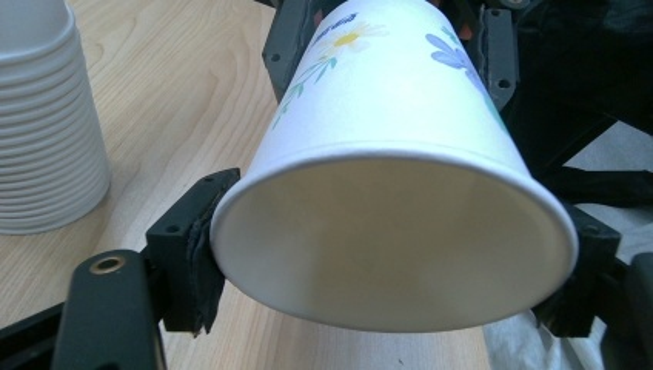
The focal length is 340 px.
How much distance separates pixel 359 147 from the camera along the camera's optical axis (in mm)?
47

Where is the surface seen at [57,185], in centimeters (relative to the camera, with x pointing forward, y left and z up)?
(16.9, 13.7, 0.0)

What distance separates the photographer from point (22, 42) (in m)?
0.12

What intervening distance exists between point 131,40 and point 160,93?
0.08 meters

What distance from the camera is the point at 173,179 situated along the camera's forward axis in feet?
0.76

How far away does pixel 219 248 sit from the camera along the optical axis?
7.2cm

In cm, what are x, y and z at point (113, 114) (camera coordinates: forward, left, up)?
(25.2, 16.2, 5.3)

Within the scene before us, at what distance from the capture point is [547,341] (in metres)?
0.23

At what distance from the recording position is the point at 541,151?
15.28 inches

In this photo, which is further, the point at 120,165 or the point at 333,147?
the point at 120,165

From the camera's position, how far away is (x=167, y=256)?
0.07 m

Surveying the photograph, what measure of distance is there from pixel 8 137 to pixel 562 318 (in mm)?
201

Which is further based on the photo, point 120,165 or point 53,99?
point 120,165

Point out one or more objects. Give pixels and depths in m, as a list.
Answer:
- cup (385,116): 0.052 m

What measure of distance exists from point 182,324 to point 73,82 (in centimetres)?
13.4

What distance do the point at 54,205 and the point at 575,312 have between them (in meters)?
0.22

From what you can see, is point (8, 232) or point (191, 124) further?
point (191, 124)

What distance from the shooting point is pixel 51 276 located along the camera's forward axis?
170 mm
